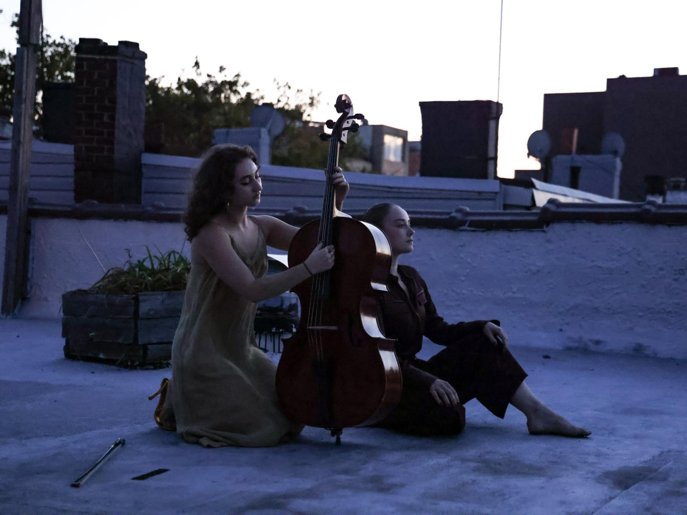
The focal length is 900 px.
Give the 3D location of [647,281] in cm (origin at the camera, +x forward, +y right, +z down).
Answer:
(781, 263, 21)

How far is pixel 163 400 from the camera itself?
4440 mm

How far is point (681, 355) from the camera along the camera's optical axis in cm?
767

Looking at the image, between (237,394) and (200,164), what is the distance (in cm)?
109

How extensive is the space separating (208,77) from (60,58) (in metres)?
6.31

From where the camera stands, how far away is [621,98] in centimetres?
3411

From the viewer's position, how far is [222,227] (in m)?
4.11

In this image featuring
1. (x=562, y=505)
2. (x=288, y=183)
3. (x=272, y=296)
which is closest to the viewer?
(x=562, y=505)

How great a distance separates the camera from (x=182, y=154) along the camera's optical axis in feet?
103

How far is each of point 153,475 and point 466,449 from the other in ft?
4.68

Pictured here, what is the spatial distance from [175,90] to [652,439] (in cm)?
3333

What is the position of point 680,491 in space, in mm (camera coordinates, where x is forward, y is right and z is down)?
(3368, 1257, 872)

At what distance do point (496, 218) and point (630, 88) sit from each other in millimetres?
27725

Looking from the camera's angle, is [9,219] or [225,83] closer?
[9,219]

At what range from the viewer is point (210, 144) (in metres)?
34.3

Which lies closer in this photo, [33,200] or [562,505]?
[562,505]

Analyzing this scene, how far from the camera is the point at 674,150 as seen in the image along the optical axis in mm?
32685

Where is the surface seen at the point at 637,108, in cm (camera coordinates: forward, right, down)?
(3371, 1097, -558)

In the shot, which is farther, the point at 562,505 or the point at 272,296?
the point at 272,296

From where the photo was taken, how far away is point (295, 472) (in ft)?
11.7

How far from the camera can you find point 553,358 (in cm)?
756

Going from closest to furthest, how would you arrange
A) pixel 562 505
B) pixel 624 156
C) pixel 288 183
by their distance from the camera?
pixel 562 505 → pixel 288 183 → pixel 624 156

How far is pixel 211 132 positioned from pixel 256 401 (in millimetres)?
31810
